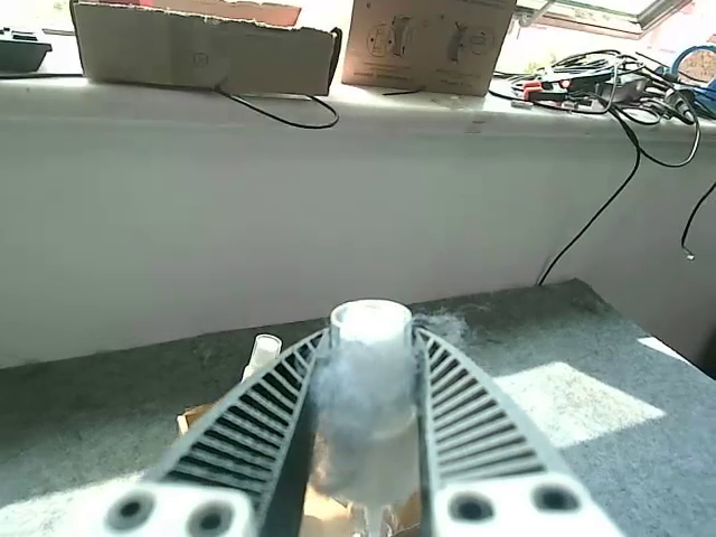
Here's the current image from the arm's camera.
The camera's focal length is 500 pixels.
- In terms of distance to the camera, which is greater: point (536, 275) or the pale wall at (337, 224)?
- point (536, 275)
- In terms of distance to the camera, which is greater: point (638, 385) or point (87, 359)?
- point (638, 385)
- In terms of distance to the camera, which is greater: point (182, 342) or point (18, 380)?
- point (182, 342)
